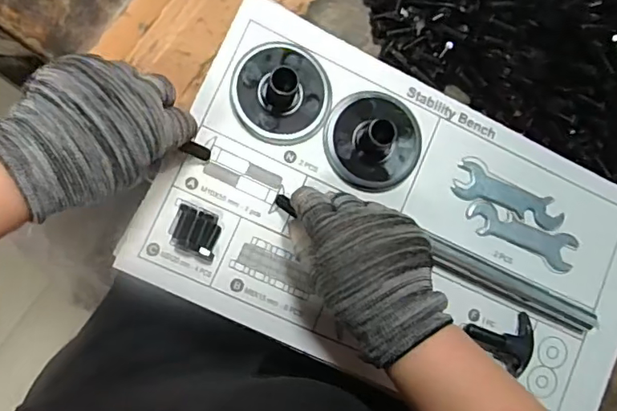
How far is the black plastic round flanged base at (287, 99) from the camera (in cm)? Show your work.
Opposite edges: (281, 43), (281, 143)
Physical size parallel to the image plane ≈ 7.1 cm
Apparent size = 143 − 43 = 100 px
Focal length ≈ 530 px
Distance = focal length × physical size / apparent size = 530 × 7.1 / 100 = 37.6 cm
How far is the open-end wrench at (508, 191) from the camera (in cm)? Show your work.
Opposite edges: (456, 182), (563, 221)
Physical size parallel to the image plane ≈ 8.9 cm
Apparent size = √((563 − 456)² + (221 − 182)²) = 114 px
Distance = focal length × physical size / apparent size = 530 × 8.9 / 114 = 41.4 cm
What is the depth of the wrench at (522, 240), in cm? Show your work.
Opposite edges: (468, 207), (575, 249)
Physical size parallel to the image plane ≈ 8.9 cm
Apparent size = √((575 − 468)² + (249 − 207)²) = 115 px
Distance = focal length × physical size / apparent size = 530 × 8.9 / 115 = 41.0 cm
